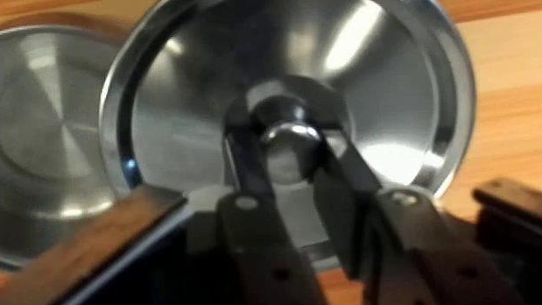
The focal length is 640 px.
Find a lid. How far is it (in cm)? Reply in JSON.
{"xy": [297, 16], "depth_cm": 16.9}
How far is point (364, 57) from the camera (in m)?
0.174
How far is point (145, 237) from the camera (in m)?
0.114
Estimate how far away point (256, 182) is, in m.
0.138
